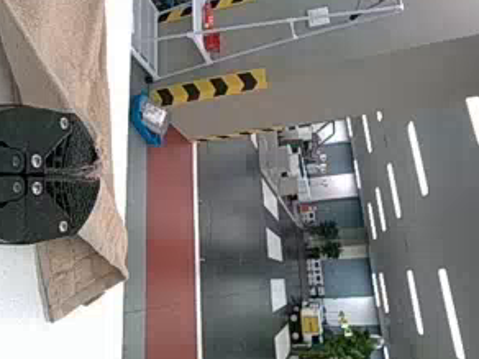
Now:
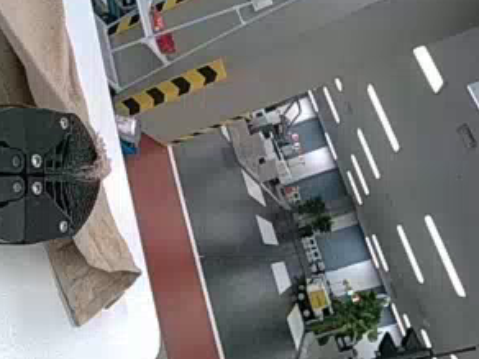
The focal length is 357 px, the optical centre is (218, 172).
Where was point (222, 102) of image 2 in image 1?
[255, 111]
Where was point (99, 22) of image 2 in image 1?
[151, 8]
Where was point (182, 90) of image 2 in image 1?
[219, 92]
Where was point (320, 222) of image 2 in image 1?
[330, 247]
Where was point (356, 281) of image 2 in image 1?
[353, 314]
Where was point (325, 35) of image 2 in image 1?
[377, 66]
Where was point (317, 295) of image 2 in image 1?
[310, 321]
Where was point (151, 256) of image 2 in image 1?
[152, 250]
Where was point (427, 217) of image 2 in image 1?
[441, 270]
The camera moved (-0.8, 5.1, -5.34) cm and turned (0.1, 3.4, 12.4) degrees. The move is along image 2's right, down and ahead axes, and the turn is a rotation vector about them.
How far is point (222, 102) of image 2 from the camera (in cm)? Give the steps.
In image 1: (255, 111)
Lens distortion: small
Without the rotation = (255, 111) rotated by (-0.1, -3.4, -12.4) degrees = (220, 108)
Shift in y = 108 - 102 = 6 px, too small to triangulate
Estimated depth ~ 265.0 cm
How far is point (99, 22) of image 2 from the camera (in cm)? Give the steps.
In image 1: (151, 8)
Lens distortion: small
Without the rotation = (151, 8) rotated by (-0.1, -3.4, -12.4) degrees = (95, 27)
Shift in y = 27 - 22 = 5 px, too small to triangulate
Estimated depth ~ 248.7 cm
